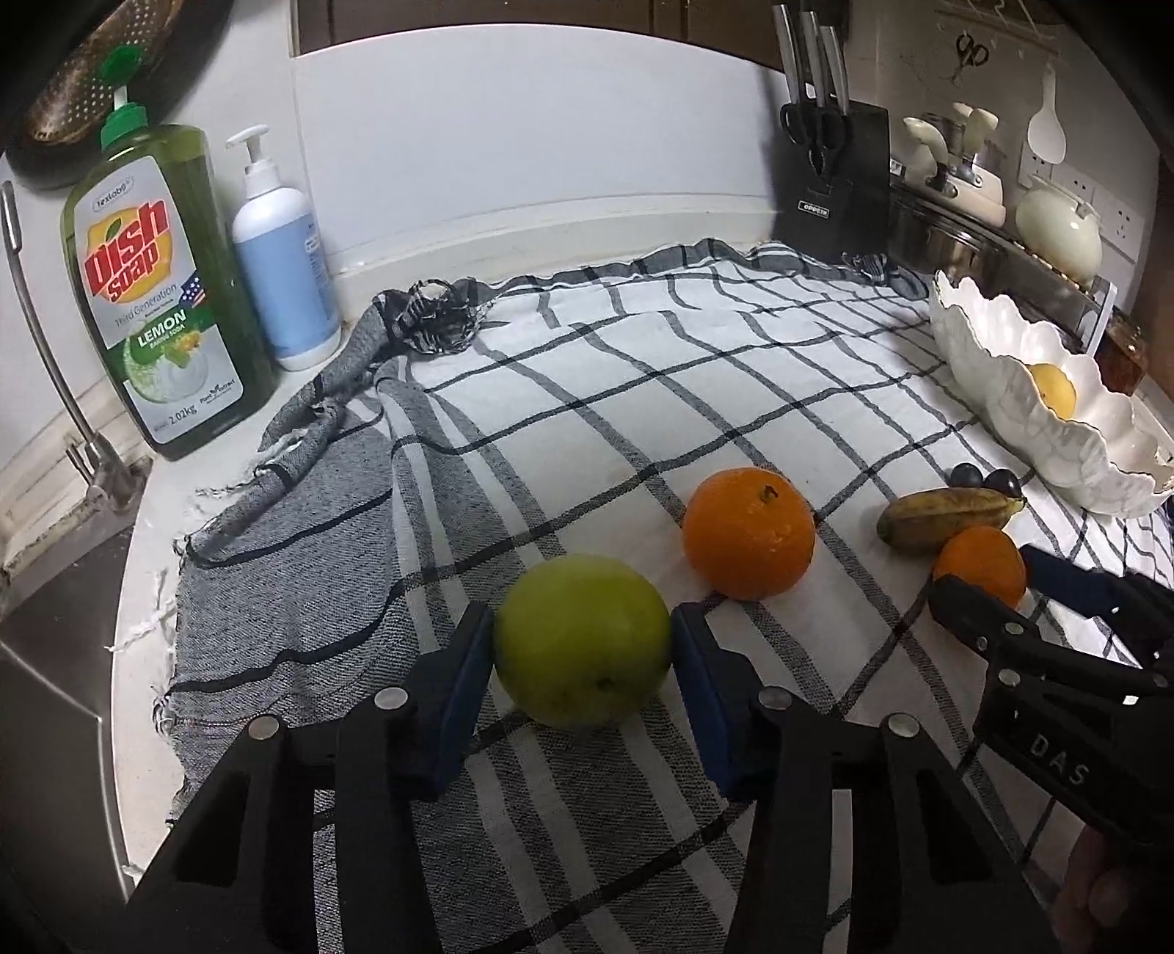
The estimated depth of the checked cloth from the camera is 241mm.
The actual distance between the checked cloth seen at (601, 389) and the green apple seen at (580, 630) is close to 167mm.
The estimated depth of the green apple from the camera is 100mm.
